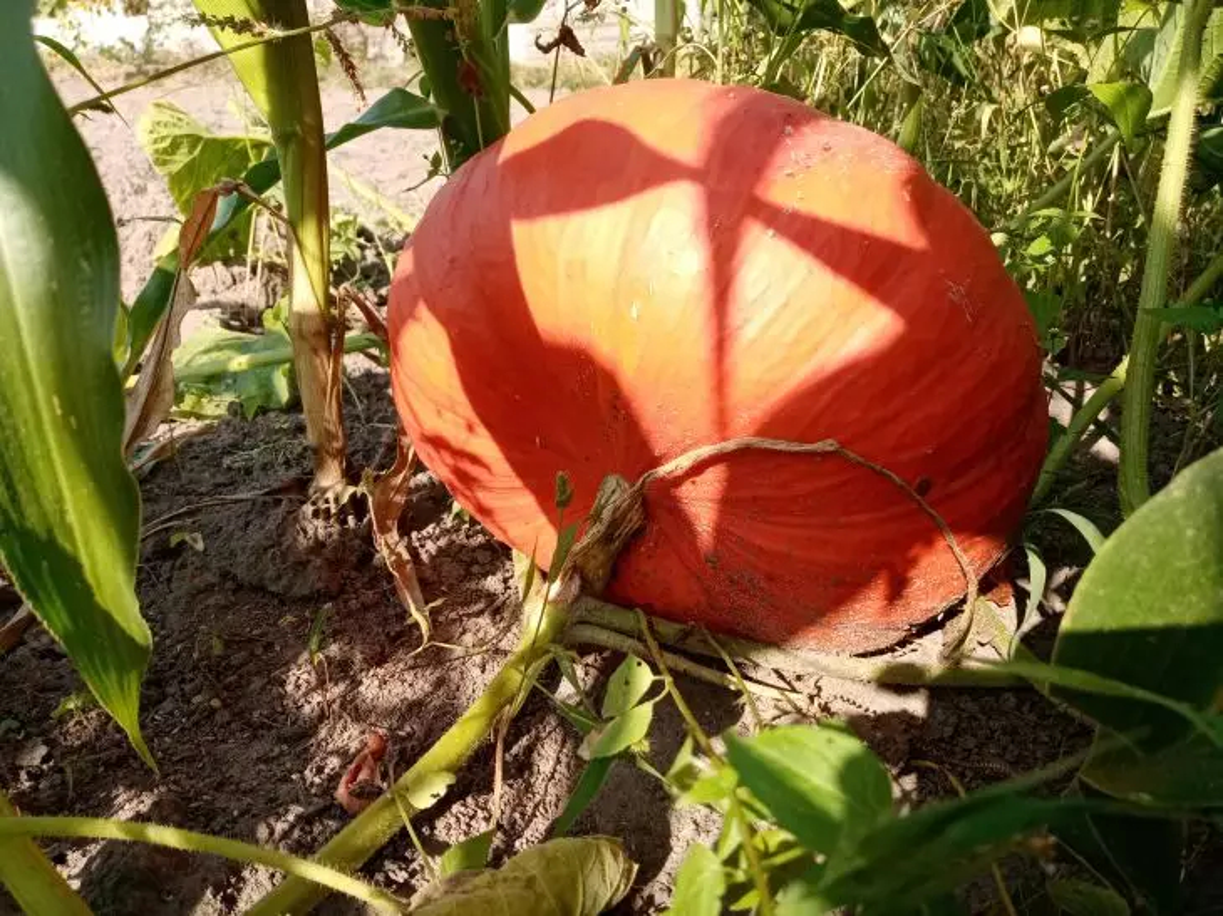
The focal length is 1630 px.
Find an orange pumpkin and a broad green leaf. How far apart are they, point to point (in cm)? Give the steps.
Orange pumpkin: at (726, 340), depth: about 87.2 cm
Broad green leaf: at (262, 183), depth: about 106.5 cm
Gap in the image plane: about 31.3 cm
Depth gap = 106.5 - 87.2 = 19.3 cm
Straight-line distance = sqrt(gap in the image plane^2 + depth gap^2) = sqrt(31.3^2 + 19.3^2) = 36.8 cm
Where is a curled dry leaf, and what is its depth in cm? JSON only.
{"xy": [168, 334], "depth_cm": 91.7}
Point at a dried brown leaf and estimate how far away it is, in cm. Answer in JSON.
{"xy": [391, 536], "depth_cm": 104.4}
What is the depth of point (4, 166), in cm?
65.3
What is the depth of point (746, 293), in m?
0.87
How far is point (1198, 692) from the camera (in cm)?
66.8
